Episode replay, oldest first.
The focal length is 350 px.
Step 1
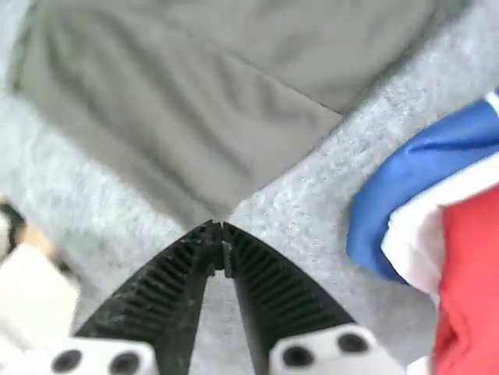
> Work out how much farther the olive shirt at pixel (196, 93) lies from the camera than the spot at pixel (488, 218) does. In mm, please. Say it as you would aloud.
Forty-nine millimetres.
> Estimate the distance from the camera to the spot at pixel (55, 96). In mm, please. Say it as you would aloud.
One hundred seventy millimetres.
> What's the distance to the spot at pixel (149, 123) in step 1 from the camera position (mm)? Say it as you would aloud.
One hundred seventy-six millimetres.
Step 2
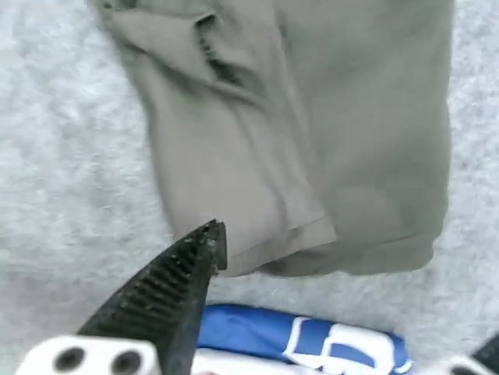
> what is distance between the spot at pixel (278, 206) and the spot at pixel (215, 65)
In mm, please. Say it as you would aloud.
Seventy-seven millimetres.
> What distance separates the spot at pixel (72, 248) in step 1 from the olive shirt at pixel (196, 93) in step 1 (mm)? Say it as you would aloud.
One hundred sixteen millimetres.
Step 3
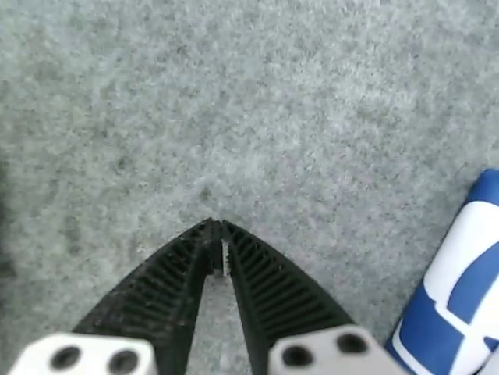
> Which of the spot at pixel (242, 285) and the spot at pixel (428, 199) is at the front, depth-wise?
The spot at pixel (242, 285).
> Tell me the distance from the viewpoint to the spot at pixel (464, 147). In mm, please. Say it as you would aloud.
One hundred thirty-four millimetres.
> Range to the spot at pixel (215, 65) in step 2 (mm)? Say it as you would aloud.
One hundred sixty millimetres.
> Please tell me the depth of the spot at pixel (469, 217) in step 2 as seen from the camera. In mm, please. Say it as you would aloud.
One hundred ninety-two millimetres.
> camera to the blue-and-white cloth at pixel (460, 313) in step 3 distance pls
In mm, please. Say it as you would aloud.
One hundred fourteen millimetres.
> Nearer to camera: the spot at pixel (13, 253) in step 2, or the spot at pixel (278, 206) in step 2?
The spot at pixel (278, 206) in step 2.
